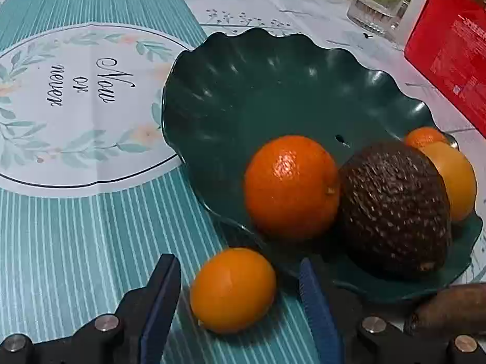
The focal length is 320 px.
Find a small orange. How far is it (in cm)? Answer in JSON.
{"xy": [233, 291], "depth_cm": 11.3}
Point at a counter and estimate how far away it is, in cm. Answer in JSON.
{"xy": [29, 246], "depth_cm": 12.5}
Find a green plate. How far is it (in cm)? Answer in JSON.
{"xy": [263, 79], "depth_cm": 24.3}
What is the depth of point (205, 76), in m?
0.208
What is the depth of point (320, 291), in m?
0.091
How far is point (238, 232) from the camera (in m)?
0.160
